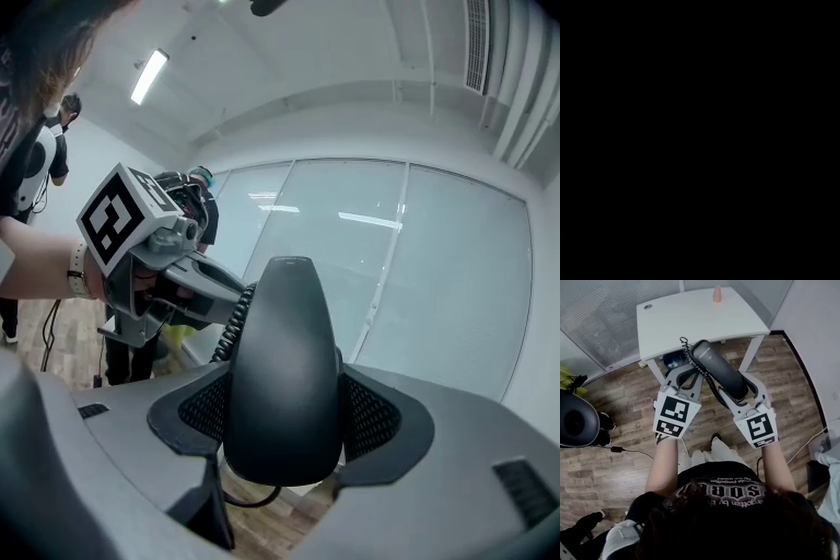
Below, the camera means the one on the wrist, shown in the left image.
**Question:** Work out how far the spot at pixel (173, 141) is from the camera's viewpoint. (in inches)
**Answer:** 98.0in

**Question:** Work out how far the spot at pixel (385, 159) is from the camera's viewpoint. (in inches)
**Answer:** 40.2in

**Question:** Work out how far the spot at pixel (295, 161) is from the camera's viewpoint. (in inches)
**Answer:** 57.9in

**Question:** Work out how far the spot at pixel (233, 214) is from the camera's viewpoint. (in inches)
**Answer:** 67.7in

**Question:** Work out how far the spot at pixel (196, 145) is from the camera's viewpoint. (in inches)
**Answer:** 111.4in

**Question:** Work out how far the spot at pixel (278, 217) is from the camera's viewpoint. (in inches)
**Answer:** 54.9in

